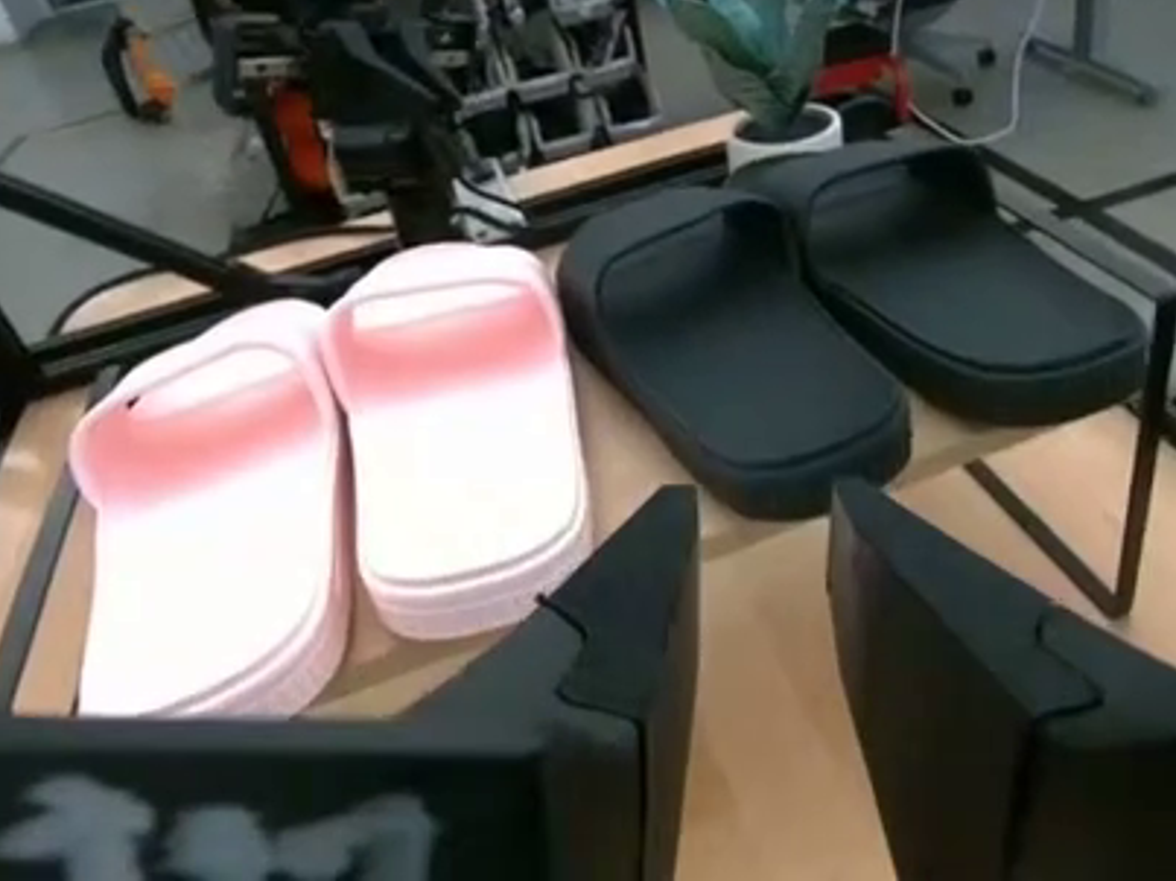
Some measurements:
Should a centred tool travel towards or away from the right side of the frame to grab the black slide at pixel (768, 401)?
Towards.
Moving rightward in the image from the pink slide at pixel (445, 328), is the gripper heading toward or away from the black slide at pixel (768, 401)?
Toward.
